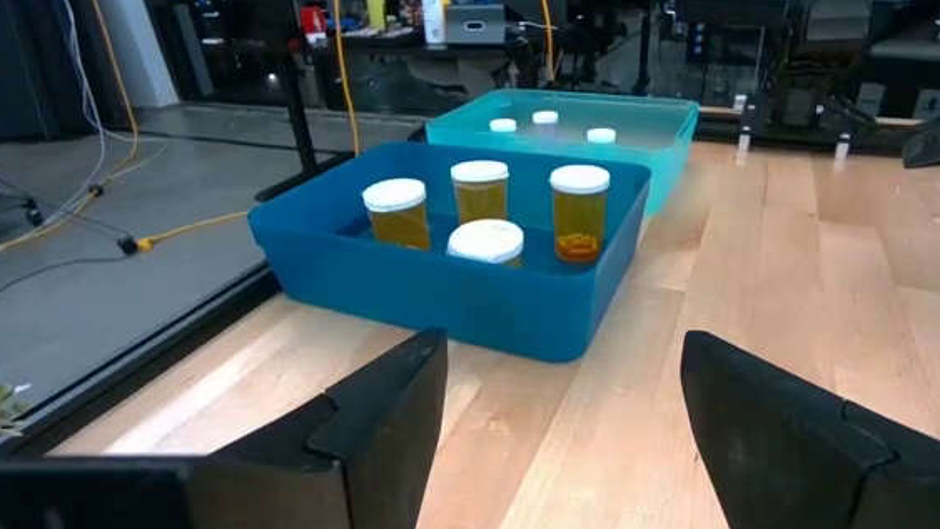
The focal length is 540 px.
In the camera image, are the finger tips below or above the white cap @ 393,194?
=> The finger tips appear below the white cap @ 393,194 in the camera image.
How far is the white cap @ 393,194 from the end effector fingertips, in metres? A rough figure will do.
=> Close to 0.31 metres.
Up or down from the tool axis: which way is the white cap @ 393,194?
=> It's down.
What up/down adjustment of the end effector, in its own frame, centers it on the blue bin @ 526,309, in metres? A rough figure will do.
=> It's 0.07 metres down in the gripper's frame.
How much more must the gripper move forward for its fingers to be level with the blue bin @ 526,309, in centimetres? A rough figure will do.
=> About 18 centimetres.
